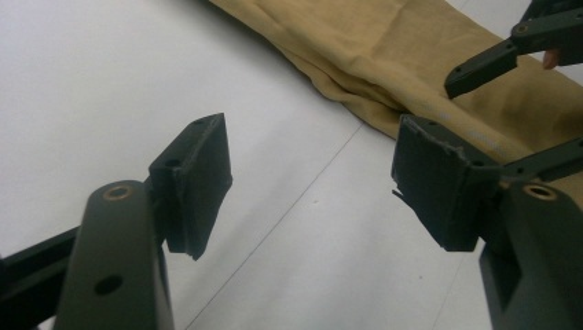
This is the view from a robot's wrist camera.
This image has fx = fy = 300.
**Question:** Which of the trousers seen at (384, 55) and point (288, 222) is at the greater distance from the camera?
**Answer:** My answer is the trousers seen at (384, 55).

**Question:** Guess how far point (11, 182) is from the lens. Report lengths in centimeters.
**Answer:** That's 14.0 centimeters.

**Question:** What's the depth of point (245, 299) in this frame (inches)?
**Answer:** Depth: 5.4 inches.

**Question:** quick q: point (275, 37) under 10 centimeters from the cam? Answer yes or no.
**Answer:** no

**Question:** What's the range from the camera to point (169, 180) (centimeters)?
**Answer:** Close to 7.5 centimeters.

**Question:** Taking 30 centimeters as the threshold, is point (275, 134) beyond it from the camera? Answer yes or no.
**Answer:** no

